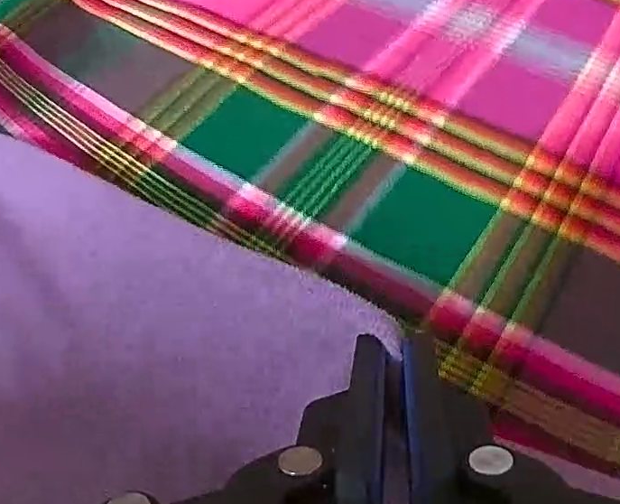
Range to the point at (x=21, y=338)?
Around 16.1 cm.
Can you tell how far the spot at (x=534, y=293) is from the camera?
Around 15.8 cm.
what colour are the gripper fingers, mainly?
They're mainly black, with some blue along the inner faces.
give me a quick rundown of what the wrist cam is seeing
A plain purple cloth lies over a brightly coloured plaid fabric with pink, green, red and yellow in it. The black gripper jaws are at the bottom of the frame, right by the edge of the purple cloth.
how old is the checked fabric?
Can't tell its age from a photo.
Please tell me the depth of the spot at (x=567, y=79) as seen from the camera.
Around 20.0 cm.
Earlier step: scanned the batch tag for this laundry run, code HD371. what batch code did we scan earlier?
The batch code scanned was HD371.
